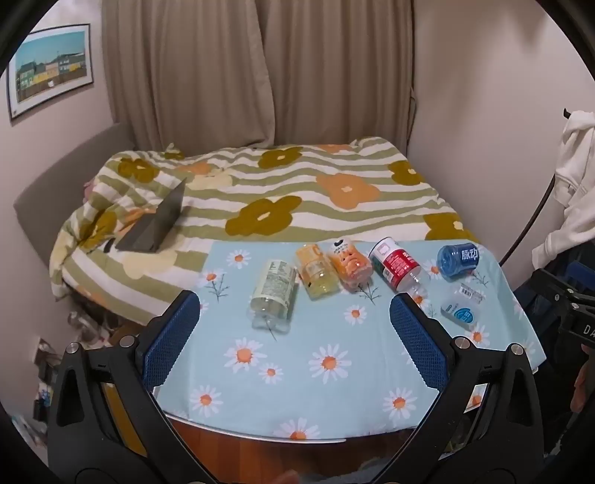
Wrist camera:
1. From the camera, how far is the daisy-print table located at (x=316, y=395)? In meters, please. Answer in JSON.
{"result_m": 0.26}
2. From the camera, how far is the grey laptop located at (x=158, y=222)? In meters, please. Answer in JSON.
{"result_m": 0.71}
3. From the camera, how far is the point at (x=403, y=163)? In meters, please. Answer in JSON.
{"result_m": 1.16}
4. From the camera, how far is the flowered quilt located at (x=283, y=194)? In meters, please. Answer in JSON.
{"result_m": 0.97}
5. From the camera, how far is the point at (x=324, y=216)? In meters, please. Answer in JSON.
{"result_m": 0.85}
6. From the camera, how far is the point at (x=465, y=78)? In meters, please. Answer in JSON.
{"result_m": 0.70}
